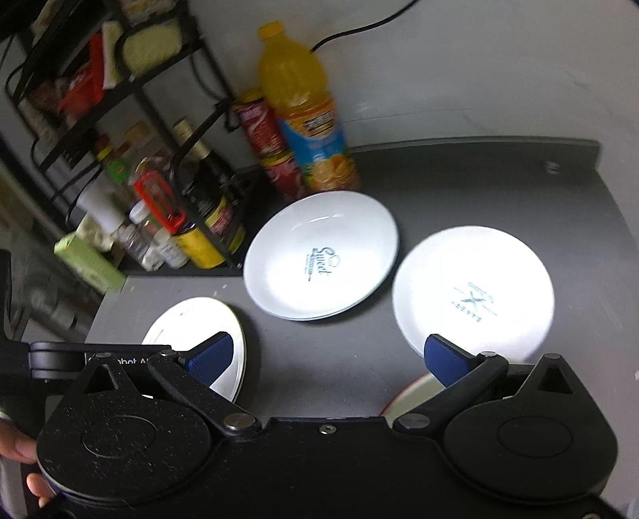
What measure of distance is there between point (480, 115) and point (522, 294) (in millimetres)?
256

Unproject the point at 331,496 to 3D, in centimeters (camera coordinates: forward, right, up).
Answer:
(3.7, 0.1, -3.8)

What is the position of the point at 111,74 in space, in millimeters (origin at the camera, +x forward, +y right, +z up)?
(192, -218, 189)

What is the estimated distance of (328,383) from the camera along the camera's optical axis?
28.5 cm

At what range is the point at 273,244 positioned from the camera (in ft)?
1.30

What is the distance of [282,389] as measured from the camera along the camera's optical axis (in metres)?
0.29

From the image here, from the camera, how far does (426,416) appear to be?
0.06 meters

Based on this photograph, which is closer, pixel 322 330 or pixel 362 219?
pixel 322 330

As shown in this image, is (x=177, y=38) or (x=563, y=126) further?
(x=563, y=126)

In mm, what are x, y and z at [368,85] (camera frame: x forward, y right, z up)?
(349, 54, 239)

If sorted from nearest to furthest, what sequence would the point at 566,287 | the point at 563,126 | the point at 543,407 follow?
the point at 543,407, the point at 566,287, the point at 563,126

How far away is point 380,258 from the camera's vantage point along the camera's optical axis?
329mm

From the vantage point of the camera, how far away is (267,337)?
34.0 cm

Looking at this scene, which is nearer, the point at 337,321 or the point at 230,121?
the point at 337,321

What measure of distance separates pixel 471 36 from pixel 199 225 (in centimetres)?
40.9

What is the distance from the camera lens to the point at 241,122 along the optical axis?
0.37 metres

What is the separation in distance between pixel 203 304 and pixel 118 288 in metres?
0.30

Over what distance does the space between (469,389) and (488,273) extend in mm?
262

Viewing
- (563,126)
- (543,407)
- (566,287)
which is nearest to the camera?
(543,407)

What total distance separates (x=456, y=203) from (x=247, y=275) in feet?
0.95

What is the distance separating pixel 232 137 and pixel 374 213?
10.15 inches

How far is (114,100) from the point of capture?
21.8 cm

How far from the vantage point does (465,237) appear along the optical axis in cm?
30.6
